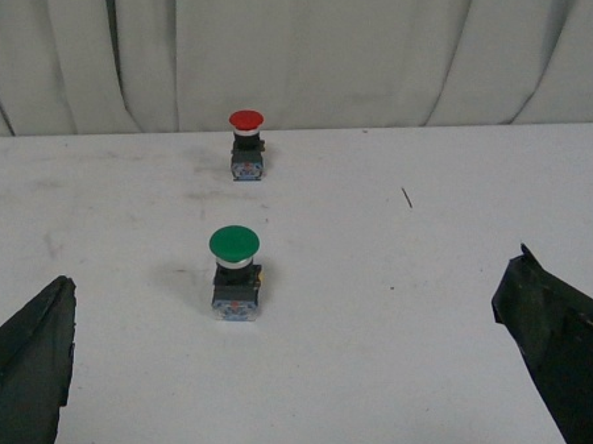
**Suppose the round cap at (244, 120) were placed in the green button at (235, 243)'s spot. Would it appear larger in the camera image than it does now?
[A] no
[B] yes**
[B]

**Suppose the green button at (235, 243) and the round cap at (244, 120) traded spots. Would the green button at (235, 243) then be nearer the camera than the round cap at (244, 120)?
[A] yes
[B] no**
[B]

